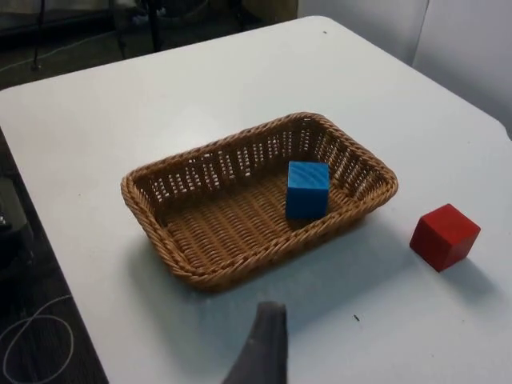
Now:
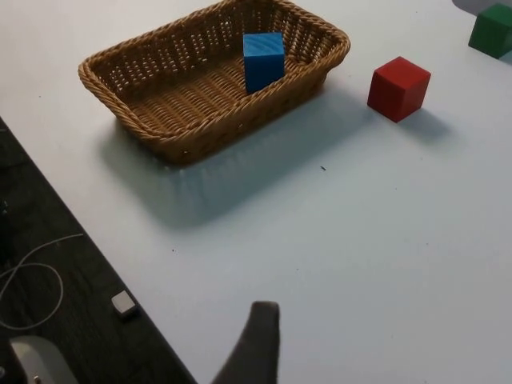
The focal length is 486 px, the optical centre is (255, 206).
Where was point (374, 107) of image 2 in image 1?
[417, 251]
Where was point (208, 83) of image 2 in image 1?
[248, 202]
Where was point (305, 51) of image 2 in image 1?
[350, 179]
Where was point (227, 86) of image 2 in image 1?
[267, 207]
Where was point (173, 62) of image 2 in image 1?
[215, 177]
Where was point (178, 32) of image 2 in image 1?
[225, 149]
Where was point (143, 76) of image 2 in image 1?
[184, 188]
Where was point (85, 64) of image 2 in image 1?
[128, 178]
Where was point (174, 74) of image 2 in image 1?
[215, 187]
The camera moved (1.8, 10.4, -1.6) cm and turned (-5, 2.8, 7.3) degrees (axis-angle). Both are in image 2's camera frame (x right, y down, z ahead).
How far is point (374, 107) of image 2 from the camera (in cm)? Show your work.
Match in image 1: (417, 251)
Lens distortion: small
Without the rotation = (417, 251) rotated by (5, -2.8, -7.3) degrees = (392, 189)
Parallax in y = 189 - 107 = 82 px
Pixels from centre = 189 - 206 = -17 px
Depth = (focal length * move down - pixels from centre * move ahead) / parallax = (486 * 10.4 - (-17) * (-1.6)) / 82 = (5054.4 - 27.2) / 82 = 5027.2 / 82 = 61.3 cm
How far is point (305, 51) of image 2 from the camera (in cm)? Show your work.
Match in image 1: (350, 179)
Lens distortion: small
Without the rotation = (350, 179) rotated by (5, -2.8, -7.3) degrees = (320, 126)
Parallax in y = 126 - 51 = 75 px
Pixels from centre = 126 - 206 = -80 px
Depth = (focal length * move down - pixels from centre * move ahead) / parallax = (486 * 10.4 - (-80) * (-1.6)) / 75 = (5054.4 - 128) / 75 = 4926.4 / 75 = 65.7 cm
